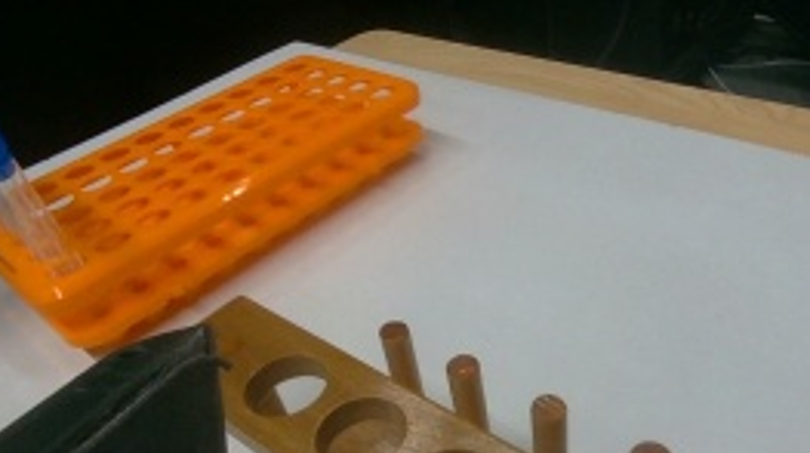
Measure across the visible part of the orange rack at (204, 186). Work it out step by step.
Real size: about 23.6 cm
Edges: (17, 292), (416, 92)
Size in the image = sqrt((416 - 17)^2 + (292 - 92)^2) = 446 px
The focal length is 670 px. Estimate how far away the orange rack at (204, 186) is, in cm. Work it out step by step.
Depth = focal length * real size / size in the image = 670 * 23.6 / 446 = 35.5 cm
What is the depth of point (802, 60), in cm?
189.3
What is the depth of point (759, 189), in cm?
36.5
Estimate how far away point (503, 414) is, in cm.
27.2
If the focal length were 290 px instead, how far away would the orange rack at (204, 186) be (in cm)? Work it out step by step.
Depth = focal length * real size / size in the image = 290 * 23.6 / 446 = 15.3 cm
